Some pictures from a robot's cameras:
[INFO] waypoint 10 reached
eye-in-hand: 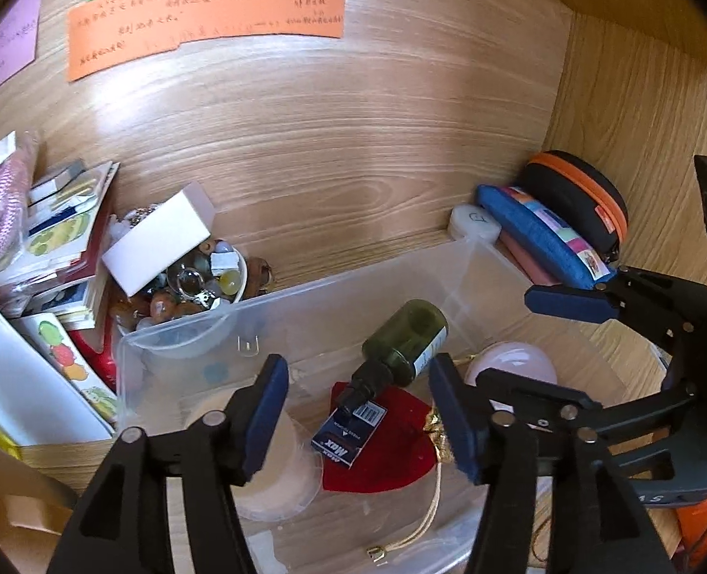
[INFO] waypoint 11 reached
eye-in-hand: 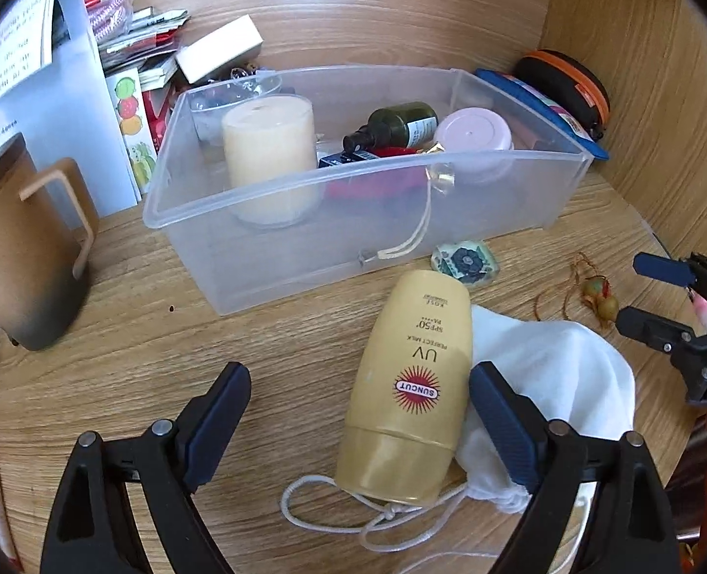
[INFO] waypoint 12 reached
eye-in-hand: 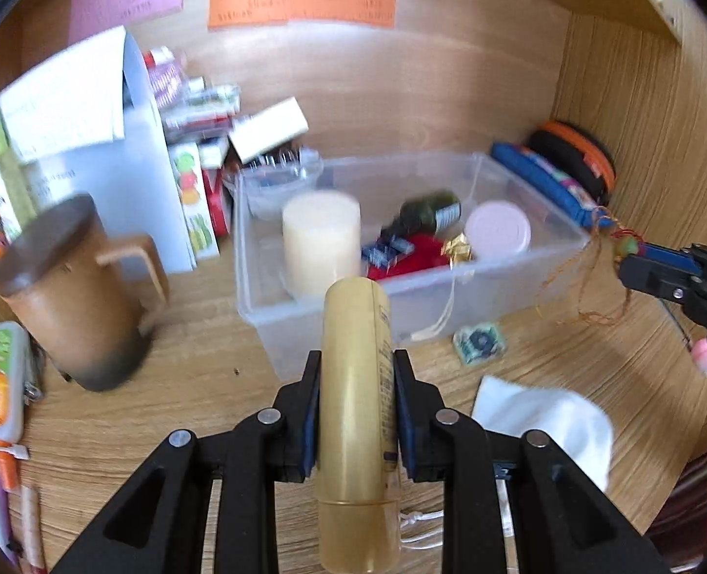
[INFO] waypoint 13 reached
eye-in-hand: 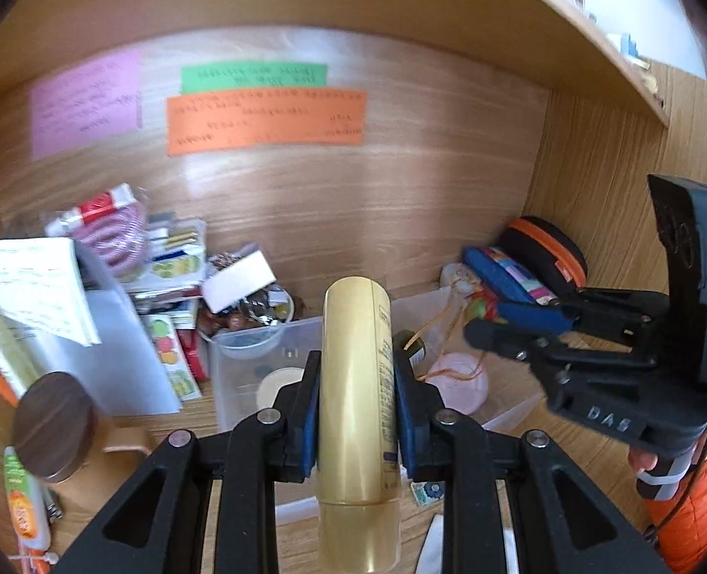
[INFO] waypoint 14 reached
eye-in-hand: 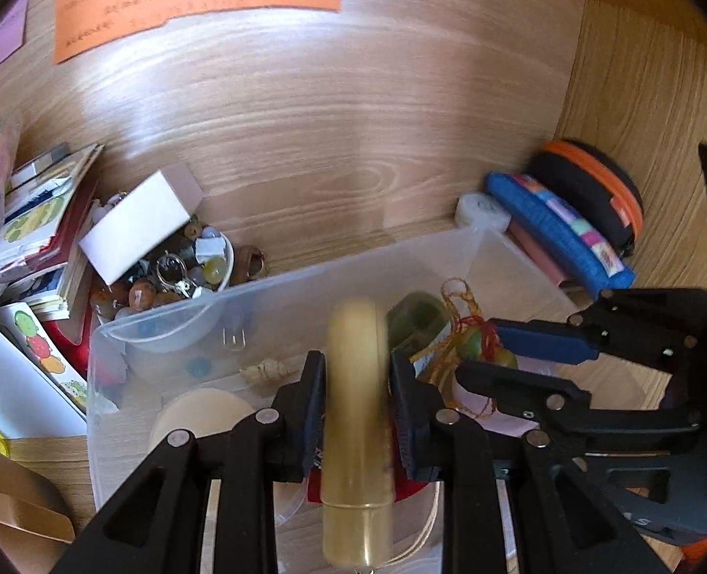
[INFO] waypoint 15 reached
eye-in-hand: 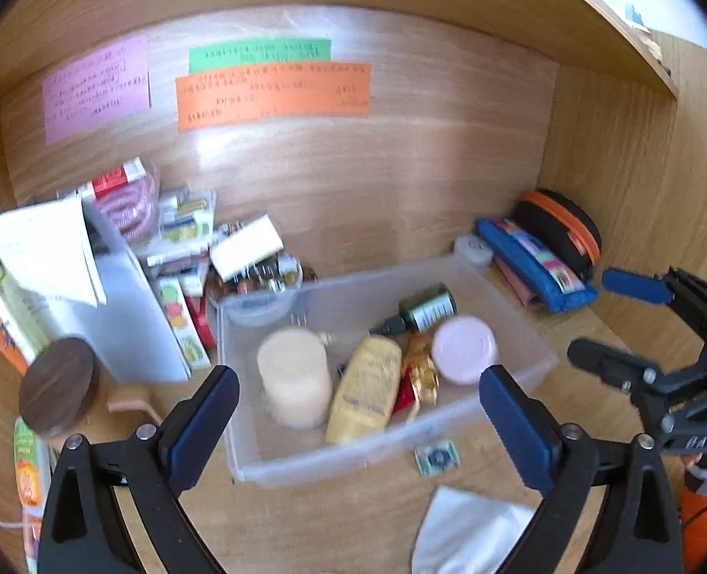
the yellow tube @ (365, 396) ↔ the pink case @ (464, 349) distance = 9.7 centimetres
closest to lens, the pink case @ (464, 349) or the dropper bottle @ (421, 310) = the pink case
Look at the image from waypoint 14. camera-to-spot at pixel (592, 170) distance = 22.7 centimetres
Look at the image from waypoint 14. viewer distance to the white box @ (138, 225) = 13.1 centimetres
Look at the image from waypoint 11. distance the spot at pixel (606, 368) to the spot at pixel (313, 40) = 37.5 centimetres
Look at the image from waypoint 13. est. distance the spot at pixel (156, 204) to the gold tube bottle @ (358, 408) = 29.9 centimetres
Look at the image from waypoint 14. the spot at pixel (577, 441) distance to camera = 7.0 centimetres
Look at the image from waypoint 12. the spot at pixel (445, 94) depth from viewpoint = 33.2 centimetres
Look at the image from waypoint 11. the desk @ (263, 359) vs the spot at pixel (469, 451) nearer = the spot at pixel (469, 451)
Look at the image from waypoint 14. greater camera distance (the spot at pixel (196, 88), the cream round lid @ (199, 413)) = the spot at pixel (196, 88)
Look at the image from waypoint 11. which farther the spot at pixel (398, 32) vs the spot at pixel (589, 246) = the spot at pixel (398, 32)
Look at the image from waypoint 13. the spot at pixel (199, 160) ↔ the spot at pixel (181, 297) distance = 14.0 centimetres
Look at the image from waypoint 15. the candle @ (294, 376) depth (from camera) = 20.5 centimetres
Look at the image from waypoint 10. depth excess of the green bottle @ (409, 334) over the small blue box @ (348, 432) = 2.8 centimetres
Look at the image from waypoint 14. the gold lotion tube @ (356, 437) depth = 7.7 centimetres
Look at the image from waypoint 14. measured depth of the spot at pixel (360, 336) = 9.4 centimetres
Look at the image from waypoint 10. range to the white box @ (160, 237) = 14.8 centimetres
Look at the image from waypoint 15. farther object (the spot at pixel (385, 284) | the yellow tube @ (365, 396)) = the spot at pixel (385, 284)
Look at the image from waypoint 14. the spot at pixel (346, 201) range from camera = 26.8 centimetres
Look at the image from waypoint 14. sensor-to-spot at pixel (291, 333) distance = 18.3 centimetres
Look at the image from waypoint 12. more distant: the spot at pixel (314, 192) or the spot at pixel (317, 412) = the spot at pixel (314, 192)
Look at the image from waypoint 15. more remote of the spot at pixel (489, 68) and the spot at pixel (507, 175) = the spot at pixel (507, 175)
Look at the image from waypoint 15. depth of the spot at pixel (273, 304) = 27.6 centimetres
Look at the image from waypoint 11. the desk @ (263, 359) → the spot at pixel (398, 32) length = 37.8 centimetres
